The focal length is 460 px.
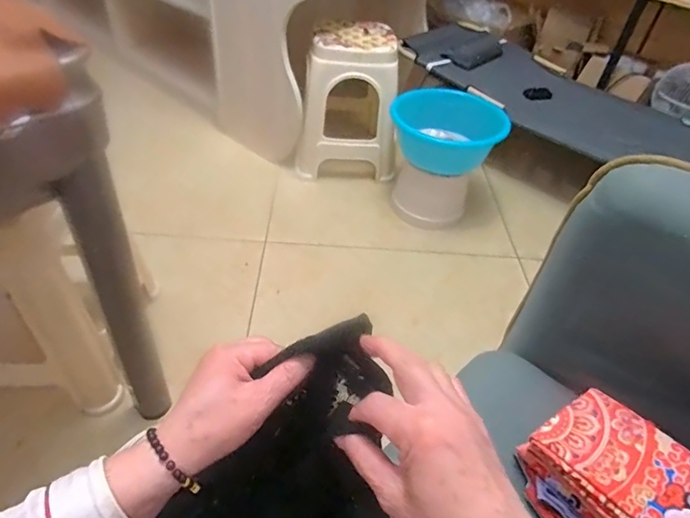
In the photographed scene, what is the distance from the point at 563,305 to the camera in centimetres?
62.1

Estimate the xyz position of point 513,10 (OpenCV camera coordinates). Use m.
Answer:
(0.749, -1.104, 2.049)

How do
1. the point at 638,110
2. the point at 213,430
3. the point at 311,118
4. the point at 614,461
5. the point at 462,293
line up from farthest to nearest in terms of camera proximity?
the point at 638,110, the point at 311,118, the point at 462,293, the point at 614,461, the point at 213,430

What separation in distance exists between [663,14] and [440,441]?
2.256 metres

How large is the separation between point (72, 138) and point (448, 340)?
3.034 ft

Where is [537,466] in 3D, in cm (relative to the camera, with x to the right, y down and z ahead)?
(23.3, 25.0, 55.6)

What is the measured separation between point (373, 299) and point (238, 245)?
1.465 feet

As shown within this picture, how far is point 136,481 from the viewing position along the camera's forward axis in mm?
288

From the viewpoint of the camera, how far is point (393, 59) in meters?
1.462

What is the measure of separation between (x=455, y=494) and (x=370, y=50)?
139.7 centimetres

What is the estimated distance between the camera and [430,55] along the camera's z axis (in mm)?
1741

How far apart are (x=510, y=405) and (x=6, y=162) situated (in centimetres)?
72.8

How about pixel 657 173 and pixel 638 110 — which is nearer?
pixel 657 173

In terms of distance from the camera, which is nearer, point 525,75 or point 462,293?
point 462,293

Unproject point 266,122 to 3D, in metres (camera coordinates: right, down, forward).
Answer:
(-0.293, -0.508, 1.715)

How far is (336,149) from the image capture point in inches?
63.92

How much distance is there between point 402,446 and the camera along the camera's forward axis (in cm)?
26.6

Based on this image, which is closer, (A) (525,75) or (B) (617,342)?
(B) (617,342)

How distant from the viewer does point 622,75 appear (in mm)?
1848

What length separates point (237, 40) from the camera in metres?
1.613

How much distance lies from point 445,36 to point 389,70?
0.583 m

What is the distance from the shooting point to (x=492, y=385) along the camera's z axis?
0.721m

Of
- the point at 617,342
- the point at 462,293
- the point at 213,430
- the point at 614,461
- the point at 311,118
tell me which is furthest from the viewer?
the point at 311,118
